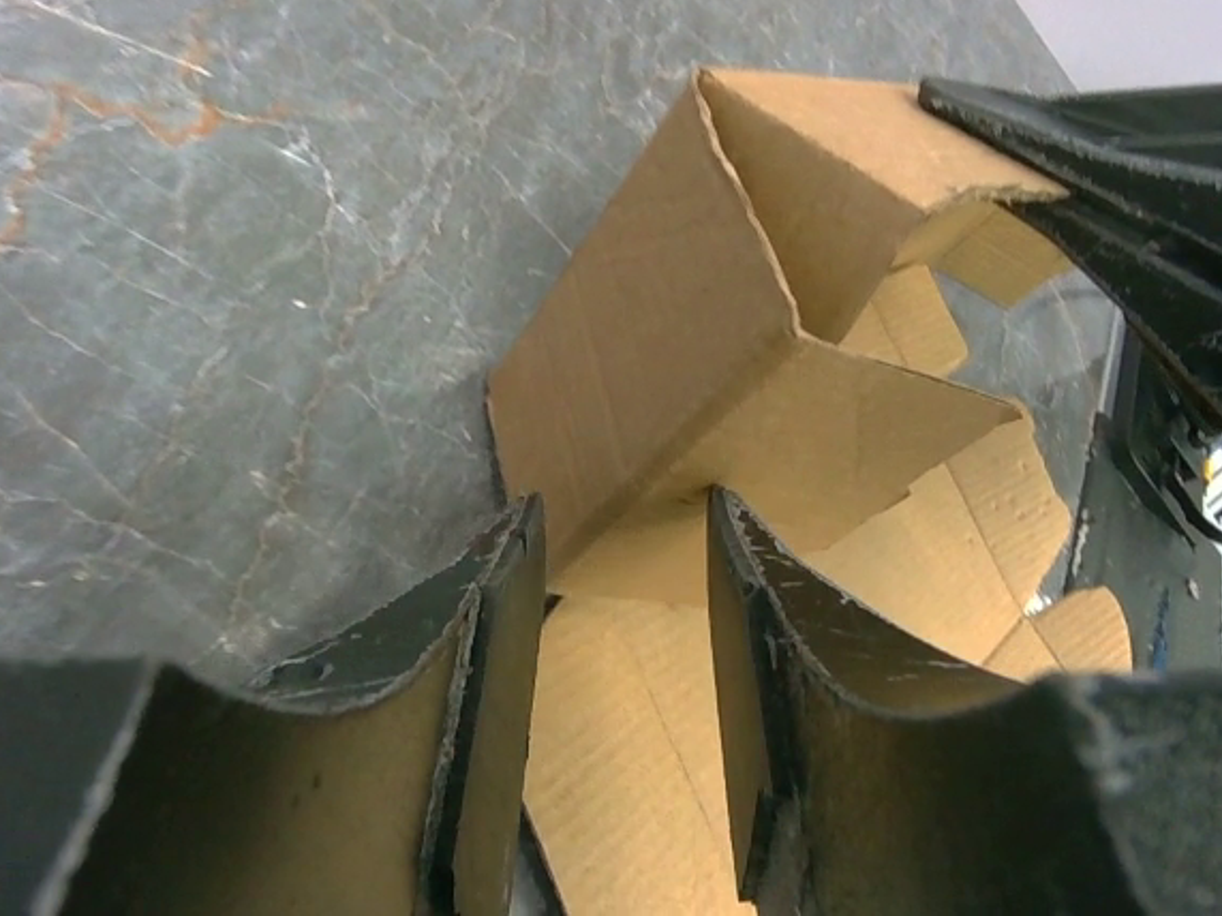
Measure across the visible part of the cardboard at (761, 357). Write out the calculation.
True size ≈ 8.2 cm
Edge pixels: (588, 240), (928, 470)
Apparent size = sqrt((928 - 588)^2 + (470 - 240)^2) = 410 px
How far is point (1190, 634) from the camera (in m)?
0.385
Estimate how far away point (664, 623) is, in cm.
20.5
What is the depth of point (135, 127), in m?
0.170
